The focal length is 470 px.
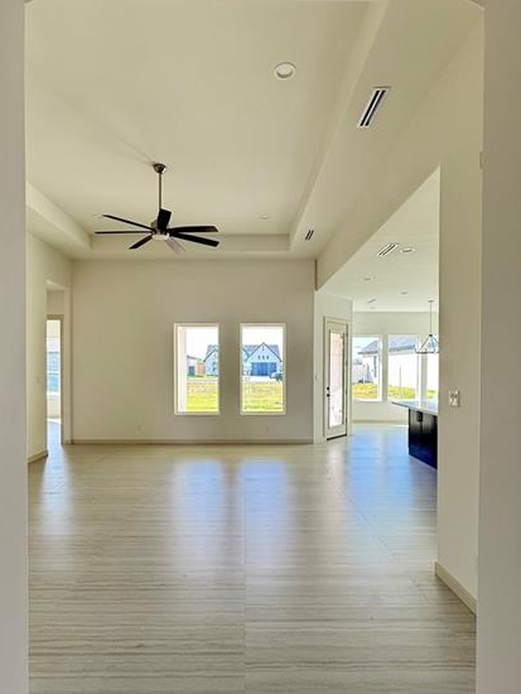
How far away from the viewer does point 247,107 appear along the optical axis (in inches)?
162

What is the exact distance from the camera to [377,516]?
4395 millimetres

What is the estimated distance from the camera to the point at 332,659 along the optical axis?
2.16 meters

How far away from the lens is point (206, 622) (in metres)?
2.47

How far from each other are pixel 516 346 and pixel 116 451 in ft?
24.6

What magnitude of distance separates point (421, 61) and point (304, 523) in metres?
3.61

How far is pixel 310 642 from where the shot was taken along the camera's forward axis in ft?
7.51

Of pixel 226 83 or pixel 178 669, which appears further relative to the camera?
pixel 226 83

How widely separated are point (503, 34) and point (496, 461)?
1.50 metres

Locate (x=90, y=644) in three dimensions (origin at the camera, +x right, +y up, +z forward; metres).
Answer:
(-0.87, -1.52, 2.26)

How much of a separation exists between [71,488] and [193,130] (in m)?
4.14

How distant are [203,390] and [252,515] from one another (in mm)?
4927

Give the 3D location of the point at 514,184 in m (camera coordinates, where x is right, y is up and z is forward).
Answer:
(0.85, 0.54, 1.63)

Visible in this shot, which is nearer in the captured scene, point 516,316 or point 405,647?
point 516,316

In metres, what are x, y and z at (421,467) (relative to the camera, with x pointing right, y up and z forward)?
(2.36, -1.78, 6.83)

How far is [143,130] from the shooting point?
14.8 ft

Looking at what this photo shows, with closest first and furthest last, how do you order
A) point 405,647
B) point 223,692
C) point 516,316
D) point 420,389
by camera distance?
point 516,316
point 223,692
point 405,647
point 420,389

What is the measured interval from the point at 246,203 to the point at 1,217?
17.8 ft

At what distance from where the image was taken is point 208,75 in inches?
143

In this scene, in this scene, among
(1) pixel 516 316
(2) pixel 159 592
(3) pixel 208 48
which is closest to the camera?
(1) pixel 516 316

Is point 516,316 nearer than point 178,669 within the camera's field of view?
Yes

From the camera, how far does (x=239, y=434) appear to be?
8883 millimetres

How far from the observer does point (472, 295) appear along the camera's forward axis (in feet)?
9.26
